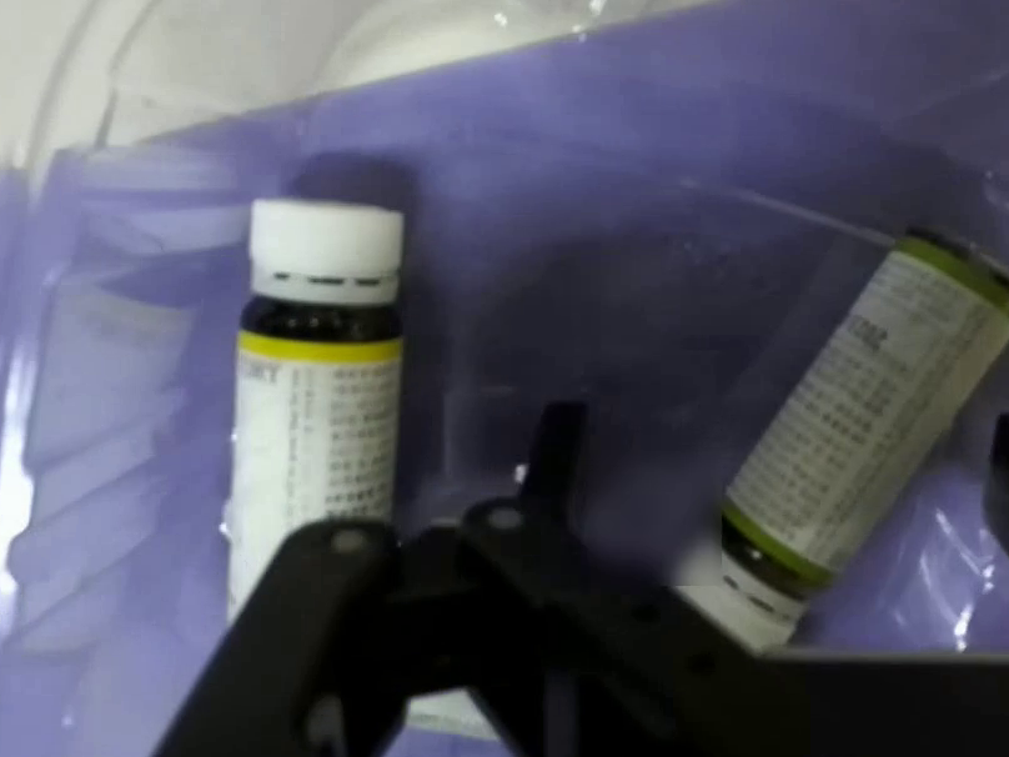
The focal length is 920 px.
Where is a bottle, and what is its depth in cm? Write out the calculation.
Pixel: (317, 336)
Opposite edges: (236, 407), (397, 418)
Apparent size = sqrt((397 - 236)^2 + (418 - 407)^2) = 161 px
True size: about 2.3 cm
Depth = focal length * true size / apparent size = 920 * 2.3 / 161 = 13.1 cm
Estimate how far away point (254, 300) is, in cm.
13.9
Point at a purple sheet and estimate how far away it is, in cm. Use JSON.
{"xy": [656, 180], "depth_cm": 16.0}
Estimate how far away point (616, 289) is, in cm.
16.3
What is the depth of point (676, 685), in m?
0.083
